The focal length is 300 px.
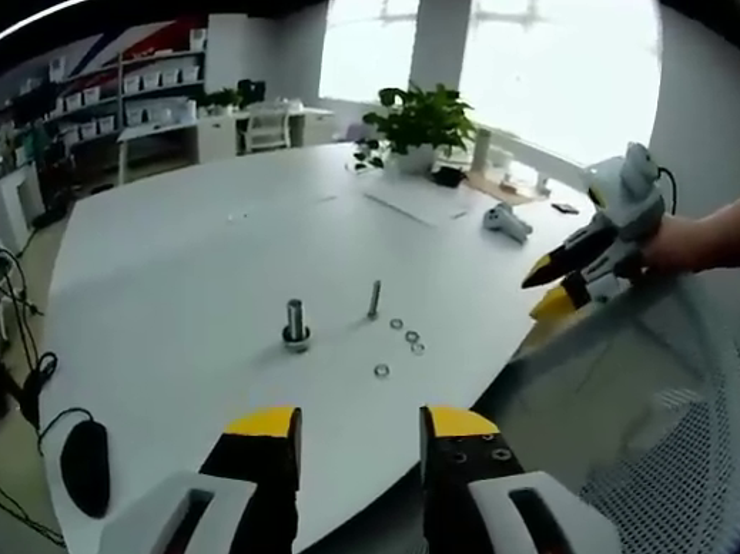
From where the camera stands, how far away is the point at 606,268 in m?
0.212

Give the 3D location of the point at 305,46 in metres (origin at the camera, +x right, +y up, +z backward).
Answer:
(-1.014, 3.867, -3.858)

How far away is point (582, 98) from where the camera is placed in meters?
1.485

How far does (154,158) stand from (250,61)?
2.717m

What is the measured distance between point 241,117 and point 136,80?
11.057 feet

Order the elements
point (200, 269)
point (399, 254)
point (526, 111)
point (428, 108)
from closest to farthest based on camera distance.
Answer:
point (200, 269)
point (399, 254)
point (428, 108)
point (526, 111)

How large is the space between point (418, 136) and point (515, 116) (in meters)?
1.639

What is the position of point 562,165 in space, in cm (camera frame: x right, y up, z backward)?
(138.4, 78.0, -171.9)

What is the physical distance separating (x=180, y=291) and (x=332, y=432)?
0.322 metres

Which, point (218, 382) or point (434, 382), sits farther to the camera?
point (434, 382)

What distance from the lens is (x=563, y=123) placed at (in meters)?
1.684

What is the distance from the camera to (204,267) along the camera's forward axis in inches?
18.32

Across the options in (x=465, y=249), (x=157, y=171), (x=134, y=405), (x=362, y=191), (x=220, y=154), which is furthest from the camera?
(x=157, y=171)

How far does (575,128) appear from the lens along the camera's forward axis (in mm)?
1631

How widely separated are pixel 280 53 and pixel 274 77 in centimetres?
53.7

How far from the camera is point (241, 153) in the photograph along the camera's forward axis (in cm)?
311.8

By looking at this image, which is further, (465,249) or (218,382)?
(465,249)

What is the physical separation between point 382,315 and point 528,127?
90.56 inches

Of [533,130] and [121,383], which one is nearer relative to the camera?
[121,383]

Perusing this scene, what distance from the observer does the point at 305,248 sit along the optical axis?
55.2cm

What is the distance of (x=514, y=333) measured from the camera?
1.403ft

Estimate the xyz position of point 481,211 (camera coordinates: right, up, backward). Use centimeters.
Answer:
(33.7, 19.6, -85.0)

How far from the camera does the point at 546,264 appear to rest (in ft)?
0.961
